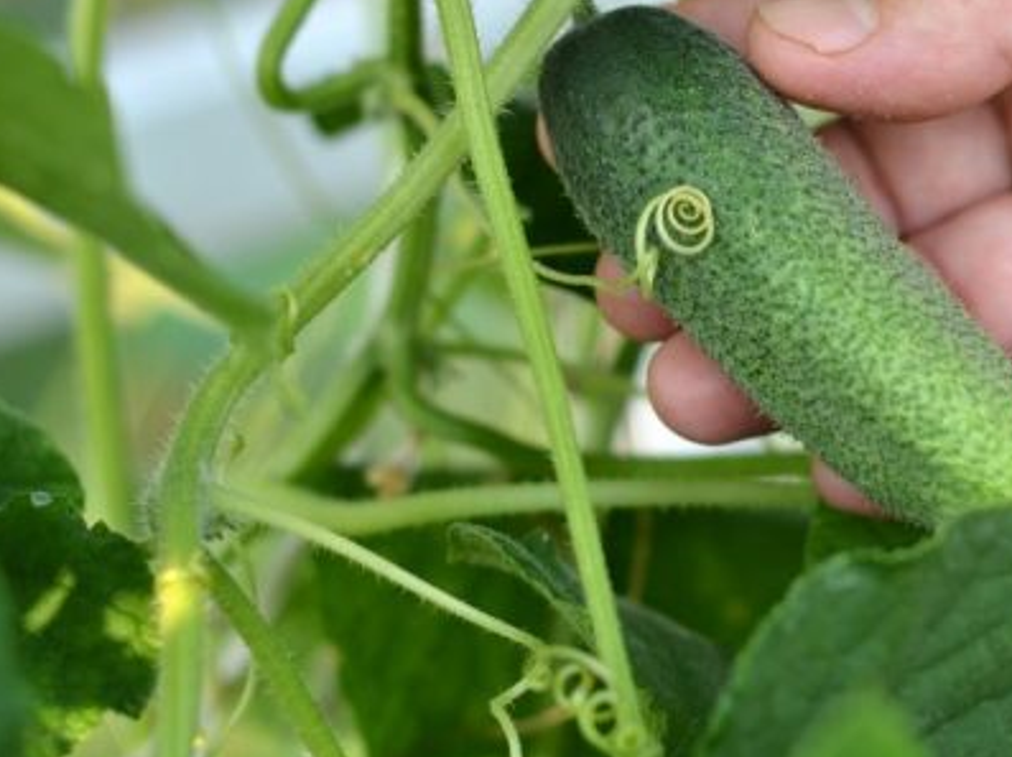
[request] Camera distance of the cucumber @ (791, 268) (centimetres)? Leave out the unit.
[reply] 52.6
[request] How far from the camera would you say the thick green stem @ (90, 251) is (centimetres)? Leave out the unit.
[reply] 68.0
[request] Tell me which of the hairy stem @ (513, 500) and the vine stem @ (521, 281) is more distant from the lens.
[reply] hairy stem
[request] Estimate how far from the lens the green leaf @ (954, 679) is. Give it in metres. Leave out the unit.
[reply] 0.472
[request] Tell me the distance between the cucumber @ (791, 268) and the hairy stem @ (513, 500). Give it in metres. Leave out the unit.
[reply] 0.083
